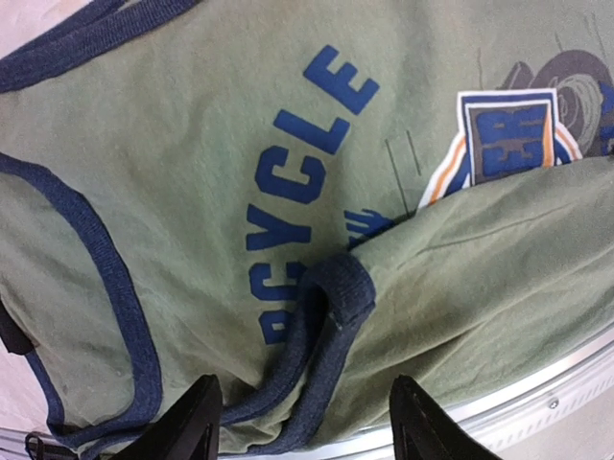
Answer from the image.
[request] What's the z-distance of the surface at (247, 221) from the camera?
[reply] 133 mm
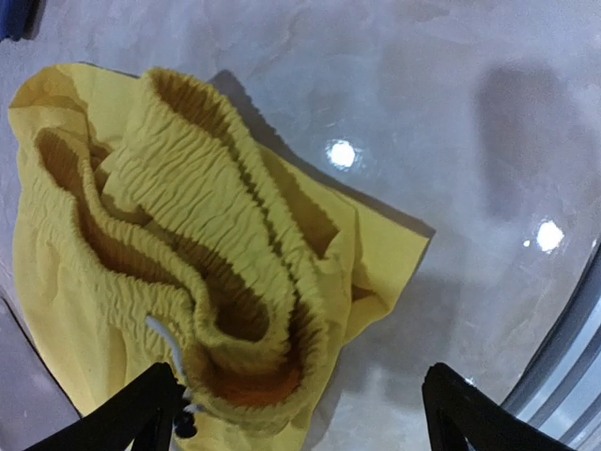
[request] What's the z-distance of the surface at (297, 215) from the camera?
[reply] 117 mm
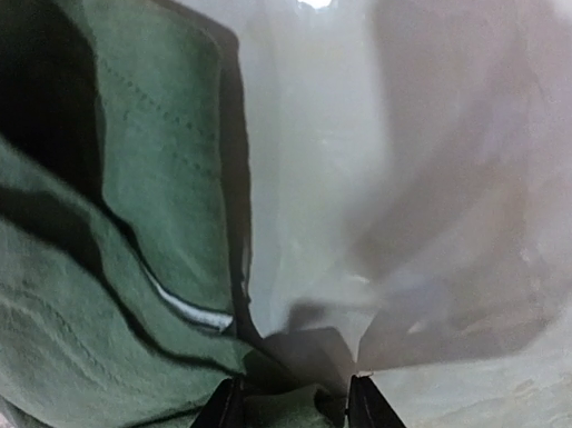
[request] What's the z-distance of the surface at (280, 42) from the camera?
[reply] 67 mm
